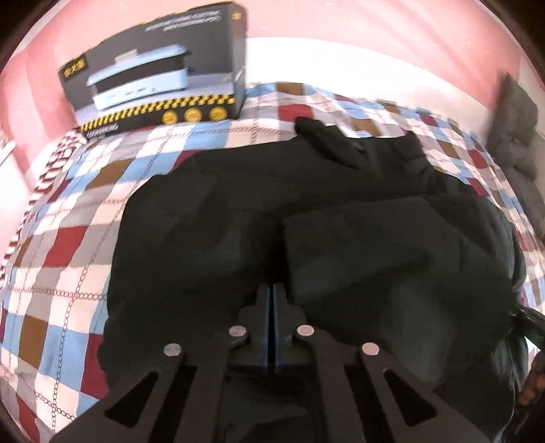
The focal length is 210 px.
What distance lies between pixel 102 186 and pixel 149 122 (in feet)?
0.633

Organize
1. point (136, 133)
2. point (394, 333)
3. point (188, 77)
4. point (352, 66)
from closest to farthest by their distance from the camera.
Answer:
point (394, 333) → point (188, 77) → point (136, 133) → point (352, 66)

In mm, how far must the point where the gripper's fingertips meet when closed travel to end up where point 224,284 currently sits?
28

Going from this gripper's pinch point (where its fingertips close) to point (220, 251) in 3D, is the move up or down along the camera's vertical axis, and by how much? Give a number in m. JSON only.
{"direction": "up", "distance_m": 0.024}

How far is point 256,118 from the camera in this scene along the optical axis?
1.157ft

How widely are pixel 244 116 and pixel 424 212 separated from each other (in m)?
0.354

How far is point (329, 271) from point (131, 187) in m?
0.289

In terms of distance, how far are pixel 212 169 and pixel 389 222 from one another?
0.163m

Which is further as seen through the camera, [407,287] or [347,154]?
[347,154]

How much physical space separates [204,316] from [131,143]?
372 millimetres

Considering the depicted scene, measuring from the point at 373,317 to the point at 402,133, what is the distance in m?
0.485

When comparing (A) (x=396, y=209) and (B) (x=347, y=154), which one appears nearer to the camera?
(A) (x=396, y=209)

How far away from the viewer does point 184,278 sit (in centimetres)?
12.4

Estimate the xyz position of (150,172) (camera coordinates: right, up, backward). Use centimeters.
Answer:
(-18.1, 9.3, -27.4)

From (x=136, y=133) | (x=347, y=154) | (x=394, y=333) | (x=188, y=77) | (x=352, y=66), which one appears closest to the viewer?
(x=394, y=333)

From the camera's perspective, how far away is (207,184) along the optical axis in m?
0.167

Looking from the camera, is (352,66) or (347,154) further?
(352,66)

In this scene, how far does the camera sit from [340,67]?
1.350ft

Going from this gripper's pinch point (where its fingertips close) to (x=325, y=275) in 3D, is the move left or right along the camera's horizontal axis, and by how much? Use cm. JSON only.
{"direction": "right", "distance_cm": 3.1}

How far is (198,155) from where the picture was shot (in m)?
0.213

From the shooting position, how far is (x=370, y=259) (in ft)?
0.374

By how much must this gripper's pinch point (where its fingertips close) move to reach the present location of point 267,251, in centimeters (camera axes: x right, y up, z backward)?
(-0.1, 2.3, -0.7)

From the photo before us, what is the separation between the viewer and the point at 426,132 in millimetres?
418

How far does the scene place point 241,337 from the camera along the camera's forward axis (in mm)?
71

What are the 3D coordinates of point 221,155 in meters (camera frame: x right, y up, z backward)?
(-0.053, 0.086, -0.214)

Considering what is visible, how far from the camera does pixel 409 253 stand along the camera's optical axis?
111mm

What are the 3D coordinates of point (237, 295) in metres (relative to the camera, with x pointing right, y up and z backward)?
(-0.019, -0.036, -0.120)
